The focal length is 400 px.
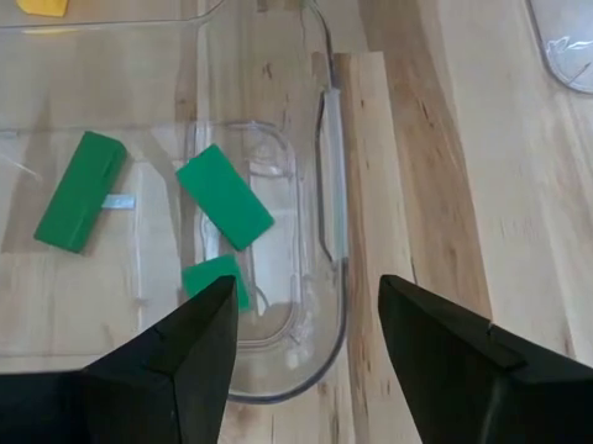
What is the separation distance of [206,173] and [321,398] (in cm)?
14.9

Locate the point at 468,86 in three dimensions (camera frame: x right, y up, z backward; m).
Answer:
(0.120, 0.094, -0.285)

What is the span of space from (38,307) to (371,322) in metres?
0.204

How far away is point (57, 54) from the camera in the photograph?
0.933ft

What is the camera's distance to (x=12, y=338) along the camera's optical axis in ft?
0.764

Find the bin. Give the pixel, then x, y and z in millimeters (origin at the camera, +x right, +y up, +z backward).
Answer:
(332, 185), at (23, 24, -264)

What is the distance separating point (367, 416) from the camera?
23.0cm

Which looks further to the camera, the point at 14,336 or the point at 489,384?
the point at 14,336

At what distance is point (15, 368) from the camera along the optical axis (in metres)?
0.228

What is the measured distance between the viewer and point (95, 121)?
0.272 m

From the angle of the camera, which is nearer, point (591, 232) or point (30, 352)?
point (30, 352)

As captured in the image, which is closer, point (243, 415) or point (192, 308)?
point (192, 308)

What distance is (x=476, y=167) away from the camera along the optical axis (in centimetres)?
27.0

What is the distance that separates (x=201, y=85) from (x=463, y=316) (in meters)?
0.252

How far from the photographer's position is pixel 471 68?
28.9 centimetres

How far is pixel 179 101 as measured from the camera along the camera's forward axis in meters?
0.277

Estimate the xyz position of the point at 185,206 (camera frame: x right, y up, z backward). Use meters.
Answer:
(-0.072, 0.010, -0.257)

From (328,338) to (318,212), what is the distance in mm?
78
